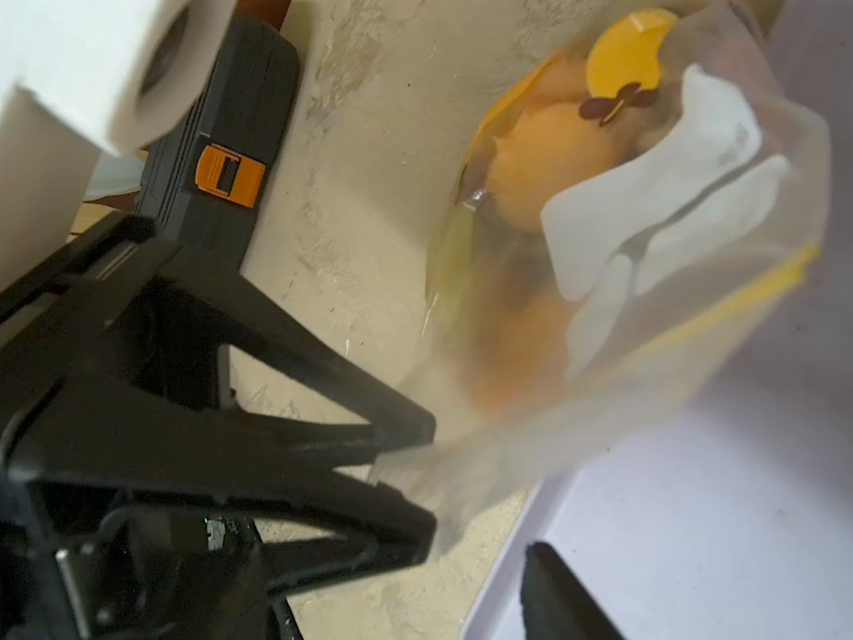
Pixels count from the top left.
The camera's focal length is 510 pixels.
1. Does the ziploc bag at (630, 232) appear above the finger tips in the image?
Yes.
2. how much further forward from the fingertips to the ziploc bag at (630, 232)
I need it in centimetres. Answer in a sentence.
Along where the gripper points, the separation between its tips and the ziploc bag at (630, 232) is 5.2 cm.
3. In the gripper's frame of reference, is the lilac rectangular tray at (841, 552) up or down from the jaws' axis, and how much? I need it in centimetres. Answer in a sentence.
The up/down offset of the lilac rectangular tray at (841, 552) from the tool axis, in the gripper's own frame, is 3.7 cm down.
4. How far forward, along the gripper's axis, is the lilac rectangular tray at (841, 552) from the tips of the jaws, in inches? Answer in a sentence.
Ignoring sideways offset, the lilac rectangular tray at (841, 552) is ahead of the fingertips along the gripper's pointing direction by 1.3 in.
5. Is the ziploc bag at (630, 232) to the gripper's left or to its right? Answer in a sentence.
With respect to the fingers, the ziploc bag at (630, 232) is located on the right.
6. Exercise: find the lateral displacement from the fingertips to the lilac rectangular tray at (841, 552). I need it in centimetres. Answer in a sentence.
The left-right offset of the lilac rectangular tray at (841, 552) with respect to the end effector is 12.5 cm right.
